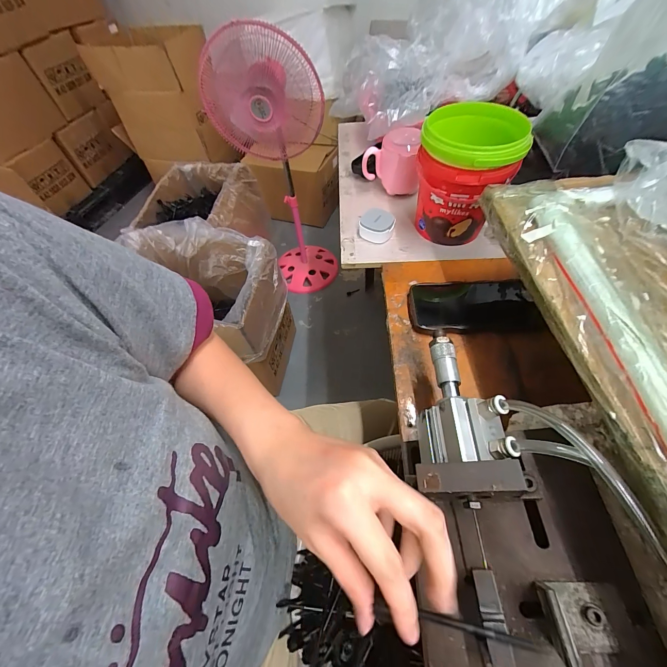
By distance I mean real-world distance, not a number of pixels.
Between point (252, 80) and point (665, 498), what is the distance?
1.12 metres

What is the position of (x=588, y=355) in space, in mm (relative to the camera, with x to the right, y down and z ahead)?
(184, 16, 221)

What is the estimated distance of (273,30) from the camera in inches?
28.89

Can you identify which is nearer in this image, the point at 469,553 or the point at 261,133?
the point at 469,553

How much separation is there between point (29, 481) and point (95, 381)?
0.05m

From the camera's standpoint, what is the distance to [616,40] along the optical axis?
36.8cm

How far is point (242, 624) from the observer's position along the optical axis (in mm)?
237

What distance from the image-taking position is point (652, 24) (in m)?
0.36

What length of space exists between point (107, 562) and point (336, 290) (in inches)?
51.35

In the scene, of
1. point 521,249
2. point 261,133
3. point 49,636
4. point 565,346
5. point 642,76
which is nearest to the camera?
point 49,636

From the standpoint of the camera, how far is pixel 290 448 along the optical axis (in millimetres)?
208

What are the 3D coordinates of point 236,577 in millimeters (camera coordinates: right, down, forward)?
(-75, 189, 237)

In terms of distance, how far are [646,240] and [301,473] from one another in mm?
346

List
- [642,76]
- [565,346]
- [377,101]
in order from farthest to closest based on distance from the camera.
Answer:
[377,101] > [642,76] > [565,346]

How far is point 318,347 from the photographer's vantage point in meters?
1.26

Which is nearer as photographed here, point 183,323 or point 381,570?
point 381,570

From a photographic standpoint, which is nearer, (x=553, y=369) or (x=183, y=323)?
(x=183, y=323)

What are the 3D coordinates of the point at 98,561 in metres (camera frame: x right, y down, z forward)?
(-0.105, 0.102, 0.138)

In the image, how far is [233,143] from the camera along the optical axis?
3.156ft

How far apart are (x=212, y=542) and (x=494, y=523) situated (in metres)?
0.22

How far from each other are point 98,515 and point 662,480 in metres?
0.30

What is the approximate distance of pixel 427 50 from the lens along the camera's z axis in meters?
0.63

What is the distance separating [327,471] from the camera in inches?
6.89
